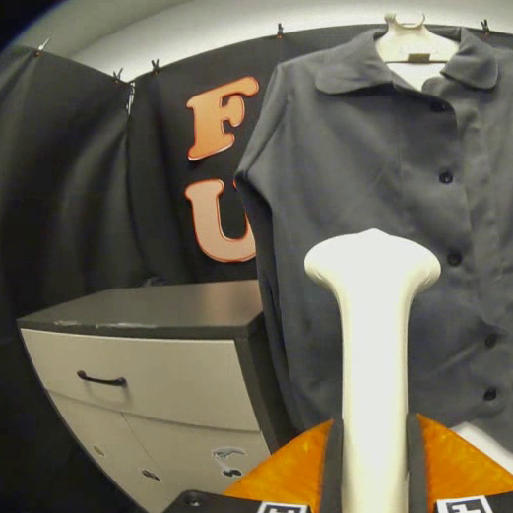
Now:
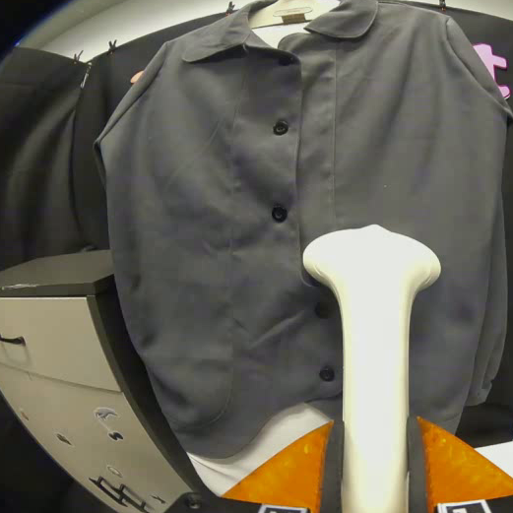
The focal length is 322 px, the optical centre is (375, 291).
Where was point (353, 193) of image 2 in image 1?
[512, 239]
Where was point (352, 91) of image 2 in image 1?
[498, 143]
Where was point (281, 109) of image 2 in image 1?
[442, 158]
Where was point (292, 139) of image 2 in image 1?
[460, 189]
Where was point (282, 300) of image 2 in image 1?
[460, 335]
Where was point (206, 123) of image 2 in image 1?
[367, 166]
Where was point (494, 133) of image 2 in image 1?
out of view
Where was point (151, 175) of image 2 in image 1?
[310, 215]
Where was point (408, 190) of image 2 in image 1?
out of view
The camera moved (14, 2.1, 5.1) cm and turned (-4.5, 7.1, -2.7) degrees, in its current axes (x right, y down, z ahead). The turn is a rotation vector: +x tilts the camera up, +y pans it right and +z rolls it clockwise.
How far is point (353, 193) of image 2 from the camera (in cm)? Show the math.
In image 1: (512, 239)
Lens distortion: too large to triangulate
Depth ≈ 30.1 cm
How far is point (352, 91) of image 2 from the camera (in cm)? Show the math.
In image 1: (498, 143)
Lens distortion: too large to triangulate
Depth ≈ 27.6 cm
